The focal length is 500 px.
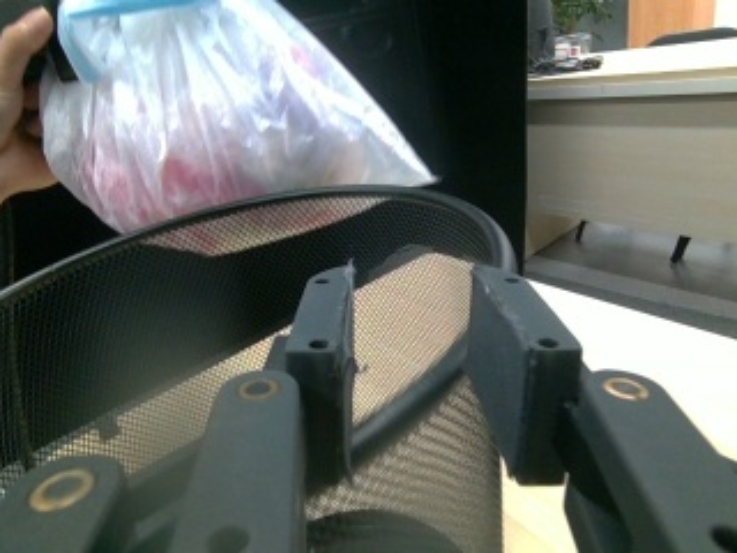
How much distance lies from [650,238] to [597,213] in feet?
1.655

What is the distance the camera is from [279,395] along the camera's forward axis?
0.068m

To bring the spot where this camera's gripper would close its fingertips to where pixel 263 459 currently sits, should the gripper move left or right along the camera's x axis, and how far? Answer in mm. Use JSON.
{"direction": "left", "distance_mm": 21}

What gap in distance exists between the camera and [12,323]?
0.768 feet

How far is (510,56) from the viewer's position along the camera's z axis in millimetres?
1391

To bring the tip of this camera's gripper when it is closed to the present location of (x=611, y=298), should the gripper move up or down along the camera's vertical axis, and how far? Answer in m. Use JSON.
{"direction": "down", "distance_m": 0.070}

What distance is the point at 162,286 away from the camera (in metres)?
0.275

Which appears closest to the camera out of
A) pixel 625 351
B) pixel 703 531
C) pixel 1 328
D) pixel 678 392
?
pixel 703 531

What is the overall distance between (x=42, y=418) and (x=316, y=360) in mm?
235

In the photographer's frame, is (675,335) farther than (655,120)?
No

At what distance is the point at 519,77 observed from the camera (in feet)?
4.626

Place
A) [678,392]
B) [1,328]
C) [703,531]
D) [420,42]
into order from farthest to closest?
[420,42]
[678,392]
[1,328]
[703,531]

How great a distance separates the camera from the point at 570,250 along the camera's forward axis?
212.4cm

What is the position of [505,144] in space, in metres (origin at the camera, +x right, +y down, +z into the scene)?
(0.413, -0.399, 1.505)

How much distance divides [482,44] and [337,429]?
1.518 m

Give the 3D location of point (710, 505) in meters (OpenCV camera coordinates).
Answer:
(0.034, 0.023, 0.049)

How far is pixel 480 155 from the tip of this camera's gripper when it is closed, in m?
1.520

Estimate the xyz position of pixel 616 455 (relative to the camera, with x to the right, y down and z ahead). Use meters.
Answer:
(0.029, 0.021, 0.059)

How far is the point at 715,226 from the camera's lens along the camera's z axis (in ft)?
4.757

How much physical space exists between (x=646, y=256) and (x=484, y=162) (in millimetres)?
866

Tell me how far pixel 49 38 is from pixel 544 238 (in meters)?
2.085

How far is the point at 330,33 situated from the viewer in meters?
1.511

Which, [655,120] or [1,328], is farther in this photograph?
[655,120]

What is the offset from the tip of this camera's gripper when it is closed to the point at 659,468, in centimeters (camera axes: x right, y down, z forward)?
(2.3, 1.5, -5.8)

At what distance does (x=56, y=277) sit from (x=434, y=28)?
142.1 cm

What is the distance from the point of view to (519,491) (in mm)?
394

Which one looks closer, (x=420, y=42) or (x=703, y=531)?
(x=703, y=531)
